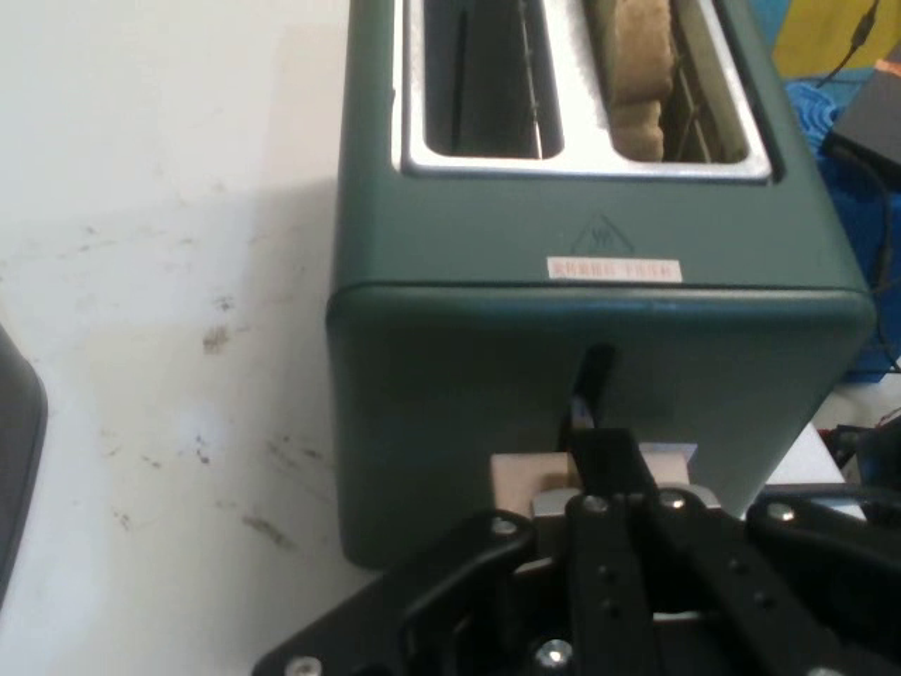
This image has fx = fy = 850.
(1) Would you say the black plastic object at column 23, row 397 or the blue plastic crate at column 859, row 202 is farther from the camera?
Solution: The blue plastic crate
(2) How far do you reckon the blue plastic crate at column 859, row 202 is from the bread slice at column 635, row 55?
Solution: About 69.0 cm
